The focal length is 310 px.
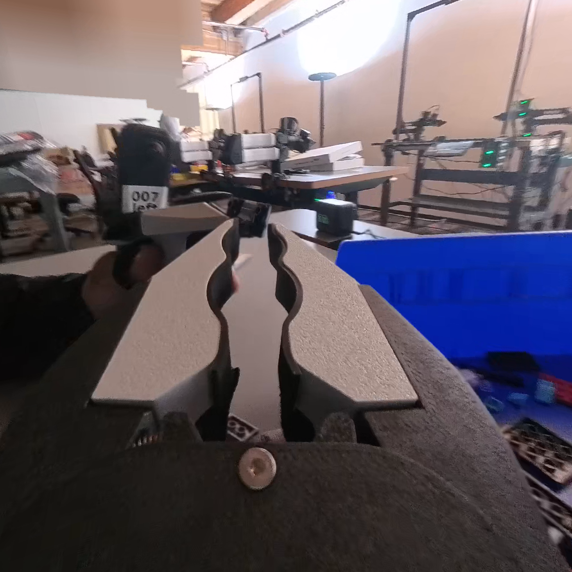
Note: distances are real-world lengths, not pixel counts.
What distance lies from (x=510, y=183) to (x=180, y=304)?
2977mm

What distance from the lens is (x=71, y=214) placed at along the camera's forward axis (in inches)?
163.38

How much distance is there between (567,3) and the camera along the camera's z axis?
251.6 centimetres

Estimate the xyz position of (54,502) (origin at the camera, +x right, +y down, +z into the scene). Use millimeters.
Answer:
(-34, 31, 47)

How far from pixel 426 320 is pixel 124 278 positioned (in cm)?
23.5

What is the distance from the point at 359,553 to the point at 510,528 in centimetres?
2.6

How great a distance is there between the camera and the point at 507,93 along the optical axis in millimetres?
2883

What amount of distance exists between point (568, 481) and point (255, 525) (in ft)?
0.70

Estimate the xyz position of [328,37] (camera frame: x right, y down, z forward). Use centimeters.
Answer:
(56.5, -335.1, 394.0)

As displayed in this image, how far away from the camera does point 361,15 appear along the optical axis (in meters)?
3.58

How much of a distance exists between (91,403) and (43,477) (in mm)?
13

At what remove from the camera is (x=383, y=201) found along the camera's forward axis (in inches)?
127.97

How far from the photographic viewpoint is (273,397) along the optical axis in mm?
243

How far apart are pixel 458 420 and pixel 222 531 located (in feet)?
0.16

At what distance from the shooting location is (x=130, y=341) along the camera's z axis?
0.245ft

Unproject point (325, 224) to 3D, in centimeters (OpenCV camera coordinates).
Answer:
(7.6, -12.6, 62.1)

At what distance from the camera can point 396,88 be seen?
3.56 m

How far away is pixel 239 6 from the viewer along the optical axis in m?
4.33
